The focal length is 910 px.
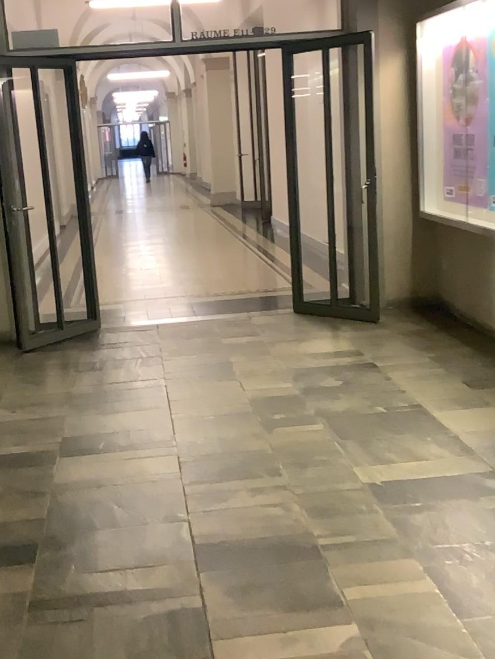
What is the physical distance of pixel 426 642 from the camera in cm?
268

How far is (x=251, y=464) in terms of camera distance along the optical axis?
4.13 metres

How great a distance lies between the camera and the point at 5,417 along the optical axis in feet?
16.1

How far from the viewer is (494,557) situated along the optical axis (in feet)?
10.4

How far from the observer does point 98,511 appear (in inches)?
146

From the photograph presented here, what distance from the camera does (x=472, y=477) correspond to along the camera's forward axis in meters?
3.89

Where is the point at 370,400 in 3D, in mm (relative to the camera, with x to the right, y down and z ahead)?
(665, 385, 4971)

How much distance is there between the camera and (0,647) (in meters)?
2.75

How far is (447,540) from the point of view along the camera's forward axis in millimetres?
3314

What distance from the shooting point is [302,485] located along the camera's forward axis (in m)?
3.87
